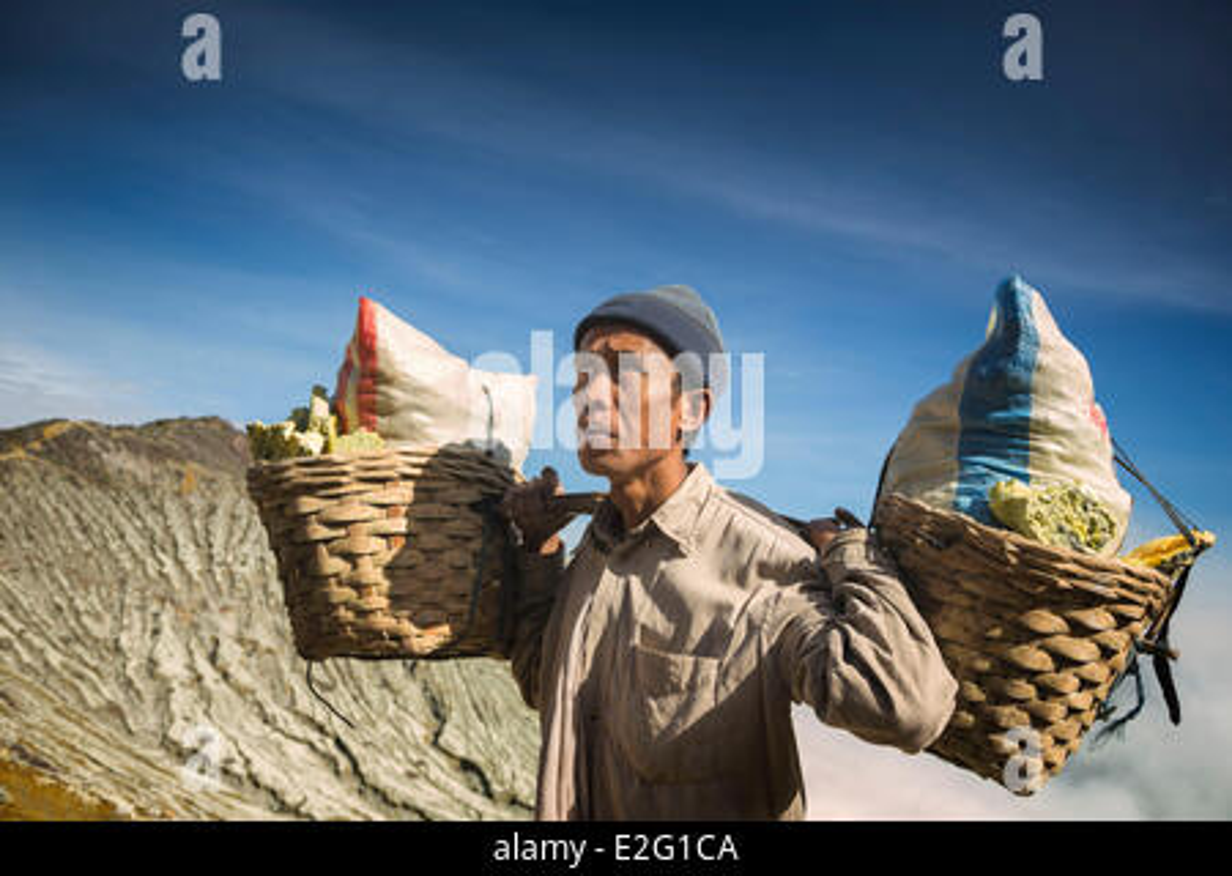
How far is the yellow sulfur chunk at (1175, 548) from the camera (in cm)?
227.3
